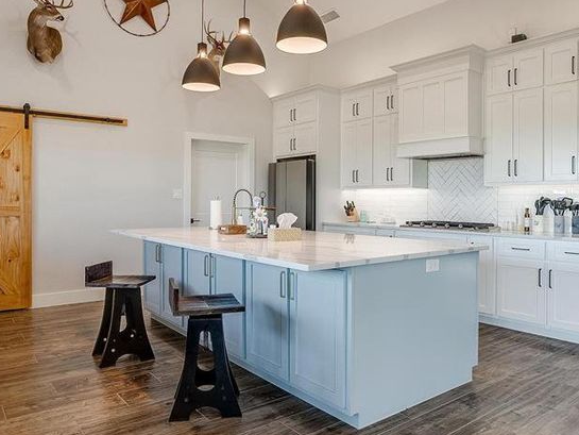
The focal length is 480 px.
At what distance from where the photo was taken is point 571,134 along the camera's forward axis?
14.0ft

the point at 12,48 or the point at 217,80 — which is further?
the point at 12,48

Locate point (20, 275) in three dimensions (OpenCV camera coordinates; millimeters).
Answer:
(-2967, 644, 5339)

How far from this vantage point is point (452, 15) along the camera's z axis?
560 cm

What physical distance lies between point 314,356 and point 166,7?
531 centimetres

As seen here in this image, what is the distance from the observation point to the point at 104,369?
11.3ft

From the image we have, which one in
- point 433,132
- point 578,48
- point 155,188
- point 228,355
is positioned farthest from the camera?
point 155,188

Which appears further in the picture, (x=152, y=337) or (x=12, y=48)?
(x=12, y=48)

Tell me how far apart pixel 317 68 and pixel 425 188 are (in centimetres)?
295

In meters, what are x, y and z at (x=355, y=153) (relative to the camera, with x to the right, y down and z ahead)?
(0.90, -0.87, 6.45)

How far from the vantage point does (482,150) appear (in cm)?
500

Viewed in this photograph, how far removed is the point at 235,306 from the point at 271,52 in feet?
18.0

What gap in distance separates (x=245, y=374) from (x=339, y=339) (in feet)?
3.62

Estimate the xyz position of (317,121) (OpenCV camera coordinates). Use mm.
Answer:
(378, -1306, 6487)

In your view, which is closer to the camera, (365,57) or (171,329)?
(171,329)

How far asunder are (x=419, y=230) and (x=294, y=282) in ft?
9.17

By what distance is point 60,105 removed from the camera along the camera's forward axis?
18.1ft

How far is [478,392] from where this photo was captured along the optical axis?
297 centimetres

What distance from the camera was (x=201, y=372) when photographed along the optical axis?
297 cm

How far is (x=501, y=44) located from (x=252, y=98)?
346 cm

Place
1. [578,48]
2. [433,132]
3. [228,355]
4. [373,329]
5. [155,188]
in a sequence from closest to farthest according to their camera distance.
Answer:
[373,329], [228,355], [578,48], [433,132], [155,188]

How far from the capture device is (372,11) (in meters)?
6.31

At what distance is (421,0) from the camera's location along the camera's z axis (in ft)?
19.0
